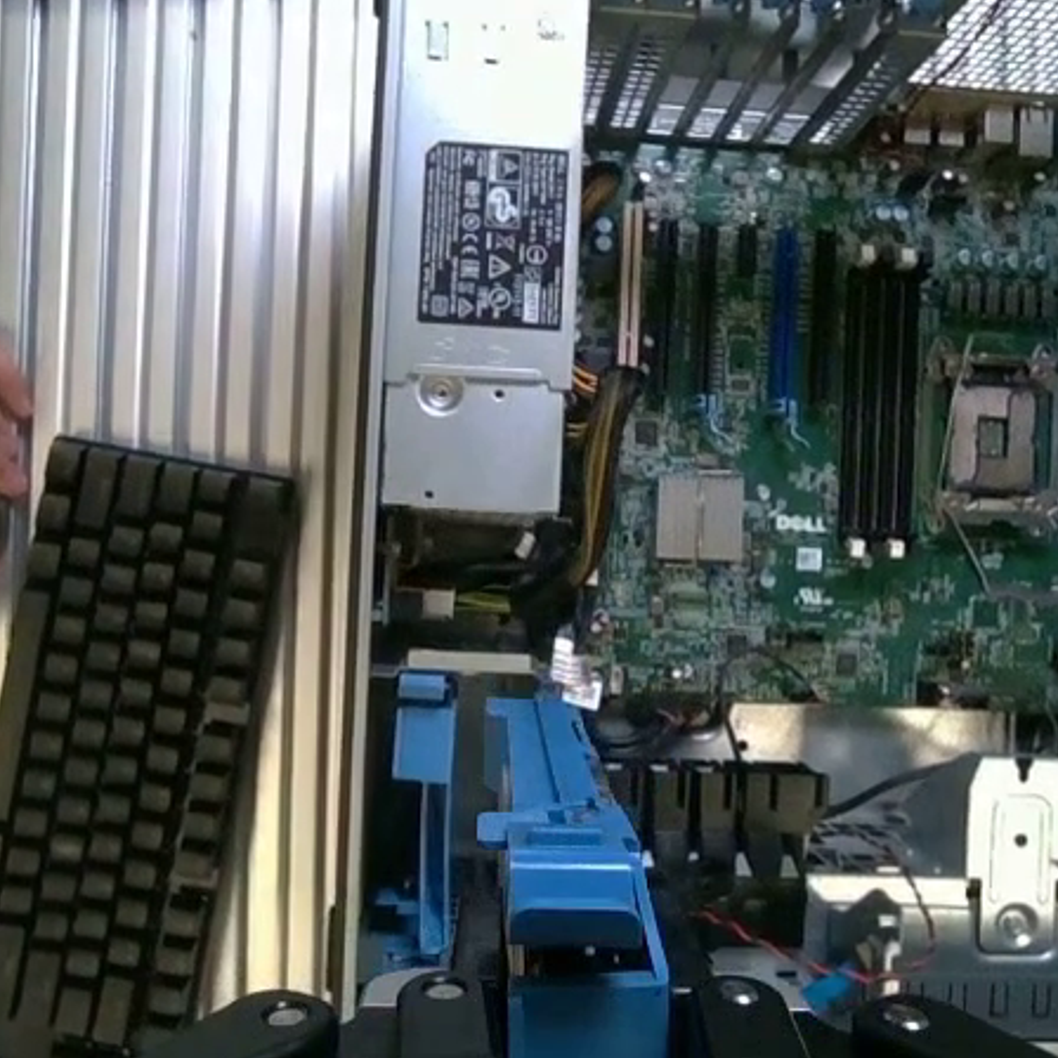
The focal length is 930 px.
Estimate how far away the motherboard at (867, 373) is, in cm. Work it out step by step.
Actual size ≈ 28.7 cm
Edge pixels: (866, 156), (871, 704)
Size in pixels = √((871 − 866)² + (704 − 156)²) = 548 px
Depth = focal length × actual size / size in pixels = 930 × 28.7 / 548 = 48.7 cm
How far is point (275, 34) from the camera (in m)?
0.488
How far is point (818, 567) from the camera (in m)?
0.480
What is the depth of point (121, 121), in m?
0.487
